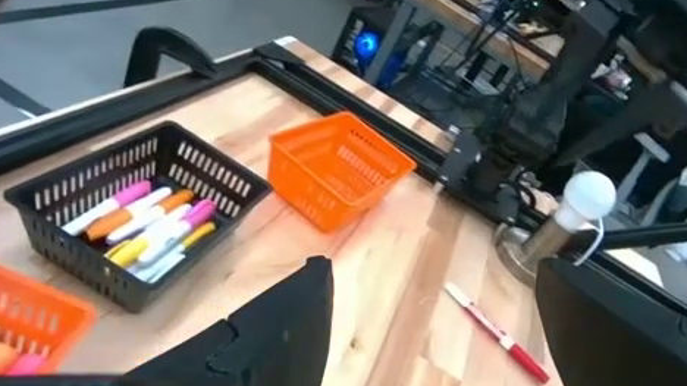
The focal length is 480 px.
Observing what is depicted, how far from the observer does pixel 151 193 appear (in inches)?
16.99

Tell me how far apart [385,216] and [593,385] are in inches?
18.80

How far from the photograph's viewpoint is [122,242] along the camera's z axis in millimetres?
359

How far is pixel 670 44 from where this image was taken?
25.9 cm

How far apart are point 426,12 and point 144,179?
5.248ft

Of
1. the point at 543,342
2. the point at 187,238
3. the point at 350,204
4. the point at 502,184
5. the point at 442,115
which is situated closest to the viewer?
the point at 187,238

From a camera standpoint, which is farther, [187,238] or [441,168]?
[441,168]

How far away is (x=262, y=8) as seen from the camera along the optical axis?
10.453 feet

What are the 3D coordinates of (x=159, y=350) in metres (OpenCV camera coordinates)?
(-0.123, 0.106, 0.332)

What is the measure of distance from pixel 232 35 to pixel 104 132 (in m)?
2.40

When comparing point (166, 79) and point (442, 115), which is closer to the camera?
point (166, 79)

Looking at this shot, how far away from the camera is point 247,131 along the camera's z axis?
573mm

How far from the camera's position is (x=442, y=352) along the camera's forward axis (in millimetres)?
428

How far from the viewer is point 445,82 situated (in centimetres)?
300.1

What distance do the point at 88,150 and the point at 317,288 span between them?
1.392ft

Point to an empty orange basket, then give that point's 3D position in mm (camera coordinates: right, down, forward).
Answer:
(338, 168), at (-4, -30, 589)

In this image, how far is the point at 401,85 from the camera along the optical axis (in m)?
2.60

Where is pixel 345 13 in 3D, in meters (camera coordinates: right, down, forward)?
(0.028, -1.442, 3.868)
